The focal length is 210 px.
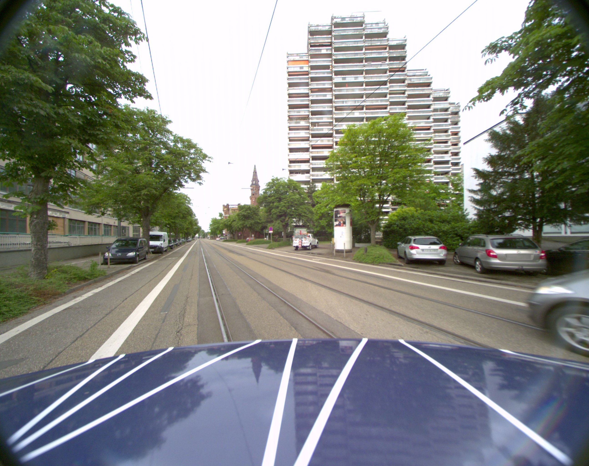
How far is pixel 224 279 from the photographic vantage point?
326 inches

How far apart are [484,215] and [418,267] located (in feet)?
18.4

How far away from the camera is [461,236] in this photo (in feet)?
46.1

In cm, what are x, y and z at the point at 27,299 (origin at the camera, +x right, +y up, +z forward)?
(-676, -161, 521)

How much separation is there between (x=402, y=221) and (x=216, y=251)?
20678 mm

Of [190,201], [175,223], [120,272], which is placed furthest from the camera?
[190,201]

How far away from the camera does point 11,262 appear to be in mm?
10354

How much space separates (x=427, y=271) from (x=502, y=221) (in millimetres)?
6499

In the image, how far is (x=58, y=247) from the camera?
2850 cm

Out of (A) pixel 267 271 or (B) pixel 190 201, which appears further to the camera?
(B) pixel 190 201

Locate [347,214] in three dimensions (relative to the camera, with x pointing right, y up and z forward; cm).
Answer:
(436, 173, 1758)

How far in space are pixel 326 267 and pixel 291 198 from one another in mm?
19590

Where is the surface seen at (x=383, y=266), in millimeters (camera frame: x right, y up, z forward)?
(4654, -1641, 10903)

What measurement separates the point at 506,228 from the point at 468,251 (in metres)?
5.84

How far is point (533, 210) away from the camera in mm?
10391

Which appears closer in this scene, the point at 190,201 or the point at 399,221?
the point at 399,221

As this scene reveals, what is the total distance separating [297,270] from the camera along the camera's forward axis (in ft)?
32.8

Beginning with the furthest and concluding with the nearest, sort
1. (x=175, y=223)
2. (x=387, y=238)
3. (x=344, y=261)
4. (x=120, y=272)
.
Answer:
1. (x=175, y=223)
2. (x=387, y=238)
3. (x=344, y=261)
4. (x=120, y=272)

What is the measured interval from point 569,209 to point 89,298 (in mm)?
21721

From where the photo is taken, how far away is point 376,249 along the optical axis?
13736 mm

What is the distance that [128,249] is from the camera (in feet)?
45.1

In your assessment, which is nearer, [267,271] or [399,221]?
[267,271]

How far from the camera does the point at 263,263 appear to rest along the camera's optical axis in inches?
515
